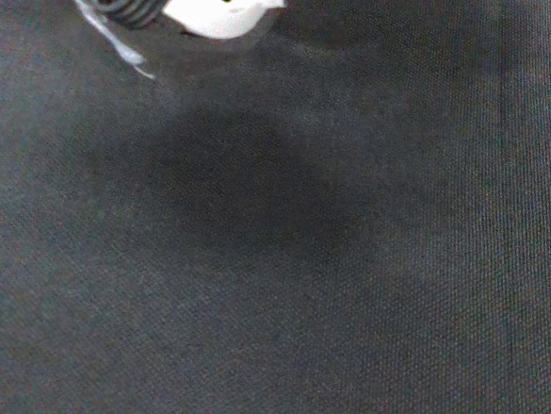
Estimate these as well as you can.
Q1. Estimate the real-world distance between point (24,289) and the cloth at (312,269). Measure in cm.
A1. 5.8

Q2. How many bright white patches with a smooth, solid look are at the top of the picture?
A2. Just one

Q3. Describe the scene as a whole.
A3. A dark grey, finely woven surface fills nearly all of the view, with a softer, darker shadowy area near the middle. At the top edge, left of centre, part of something white can be seen beside a black ridged or coiled part and a thin pale strand. The rest of the surface looks empty.

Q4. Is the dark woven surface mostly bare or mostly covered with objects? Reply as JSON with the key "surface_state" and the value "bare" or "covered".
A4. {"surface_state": "bare"}

